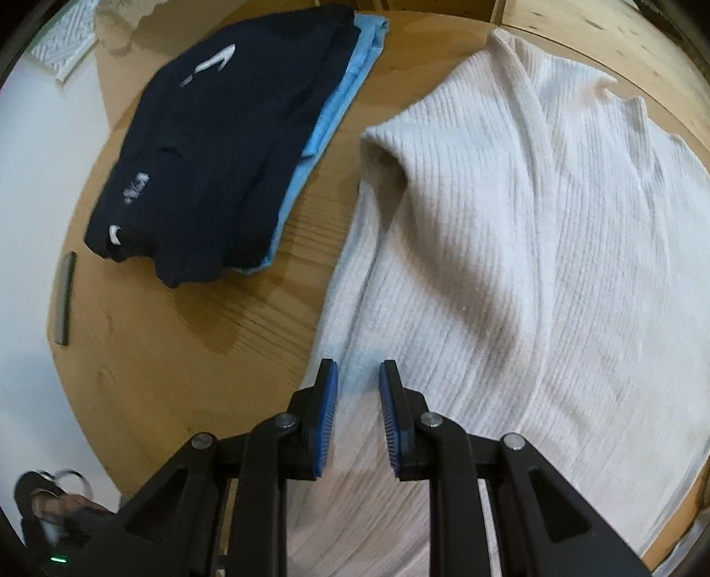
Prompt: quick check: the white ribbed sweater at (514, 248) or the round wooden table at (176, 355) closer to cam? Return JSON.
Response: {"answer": "white ribbed sweater"}

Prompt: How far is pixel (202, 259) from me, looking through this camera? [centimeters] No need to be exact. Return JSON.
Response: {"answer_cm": 15}

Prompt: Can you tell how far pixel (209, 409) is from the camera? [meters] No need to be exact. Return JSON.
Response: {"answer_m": 0.17}

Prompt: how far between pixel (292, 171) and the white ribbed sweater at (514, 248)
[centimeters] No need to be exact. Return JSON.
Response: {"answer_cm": 13}

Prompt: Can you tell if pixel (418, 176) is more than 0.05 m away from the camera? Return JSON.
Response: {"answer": true}

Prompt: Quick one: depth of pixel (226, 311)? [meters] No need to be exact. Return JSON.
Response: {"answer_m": 0.18}

